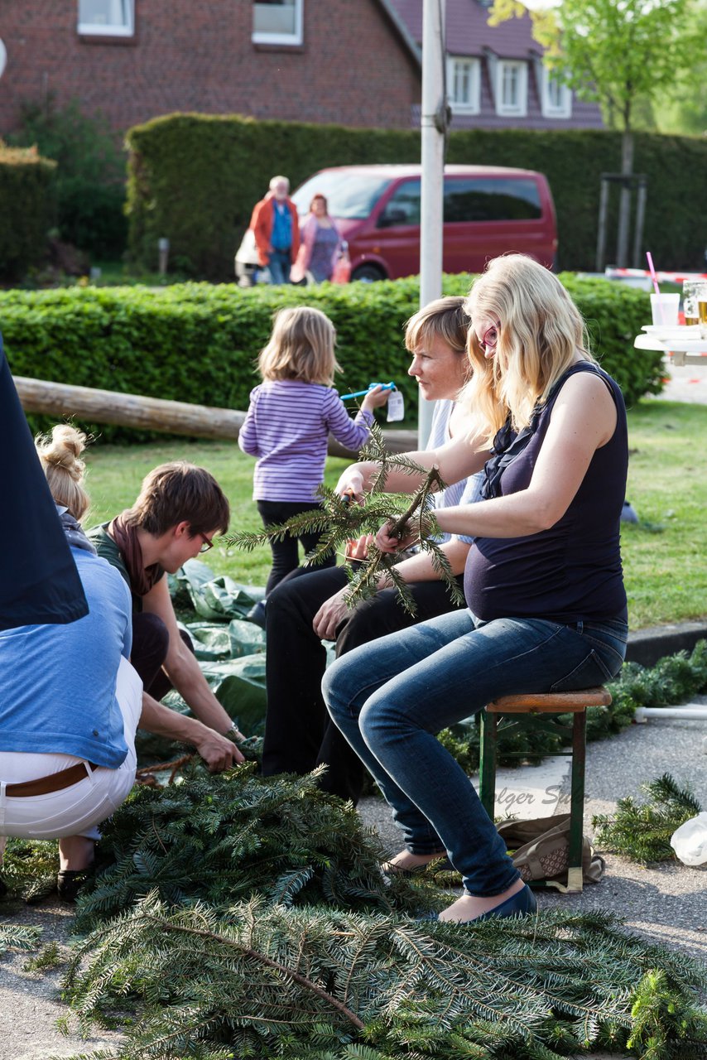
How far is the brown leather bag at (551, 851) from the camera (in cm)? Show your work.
Edges: (511, 857), (603, 858)
Actual size ~ 25.3 cm
Size in pixels = sqrt((603 - 511)**2 + (858 - 857)**2) = 92 px
Focal length ~ 1250 px
Depth = focal length * actual size / size in pixels = 1250 * 25.3 / 92 = 343.8 cm
